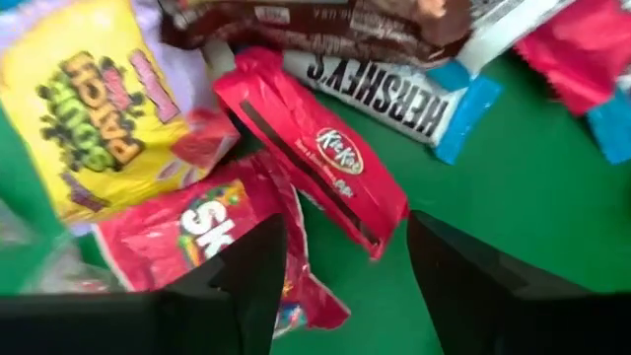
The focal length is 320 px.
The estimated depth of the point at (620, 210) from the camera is 13 centimeters.
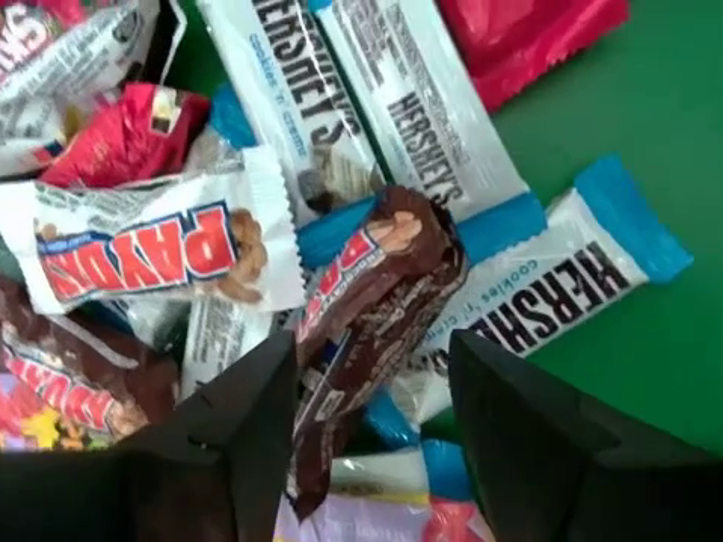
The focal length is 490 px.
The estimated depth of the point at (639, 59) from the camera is 12 centimeters.
